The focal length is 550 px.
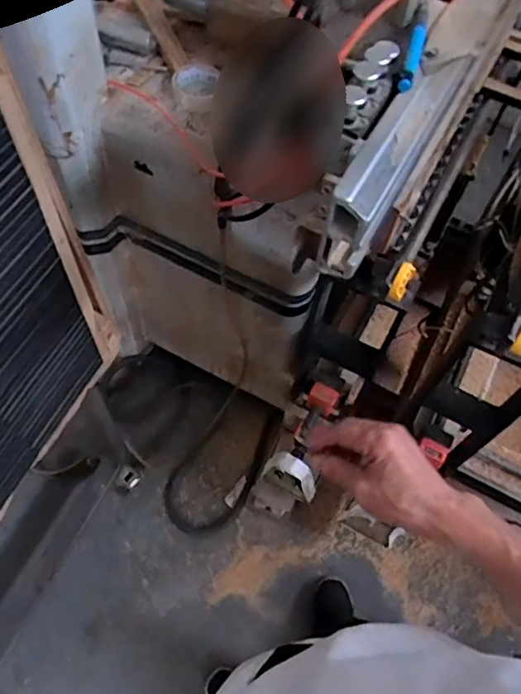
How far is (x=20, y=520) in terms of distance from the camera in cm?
150.5

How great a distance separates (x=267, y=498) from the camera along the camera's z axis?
1.451 metres

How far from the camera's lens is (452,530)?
455mm

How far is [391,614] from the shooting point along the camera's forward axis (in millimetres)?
1429

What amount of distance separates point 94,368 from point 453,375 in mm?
688

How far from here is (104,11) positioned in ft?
3.561

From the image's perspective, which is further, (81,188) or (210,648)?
(210,648)

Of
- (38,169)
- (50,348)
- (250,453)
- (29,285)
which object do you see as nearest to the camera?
(38,169)

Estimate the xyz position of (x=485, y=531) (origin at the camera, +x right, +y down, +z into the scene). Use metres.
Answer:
(0.187, 0.154, 0.455)

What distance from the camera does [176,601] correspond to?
1.429m

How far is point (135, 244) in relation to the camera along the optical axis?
1.274 metres

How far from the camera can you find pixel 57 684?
4.359 feet

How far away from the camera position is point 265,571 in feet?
4.838

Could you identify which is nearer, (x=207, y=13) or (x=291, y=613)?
(x=207, y=13)

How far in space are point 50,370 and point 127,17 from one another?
28.91 inches

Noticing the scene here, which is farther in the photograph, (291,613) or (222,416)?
(222,416)

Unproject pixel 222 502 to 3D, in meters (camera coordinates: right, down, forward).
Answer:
(-0.106, 0.440, 1.547)

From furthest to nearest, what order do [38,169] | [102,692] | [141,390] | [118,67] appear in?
[141,390] → [102,692] → [118,67] → [38,169]

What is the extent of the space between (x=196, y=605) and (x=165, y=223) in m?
0.975

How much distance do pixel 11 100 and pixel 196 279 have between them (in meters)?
0.744

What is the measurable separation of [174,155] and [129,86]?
0.493ft

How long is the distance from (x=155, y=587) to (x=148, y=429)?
1.659ft

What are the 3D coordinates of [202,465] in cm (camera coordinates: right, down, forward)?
(-17.0, 34.6, 159.9)
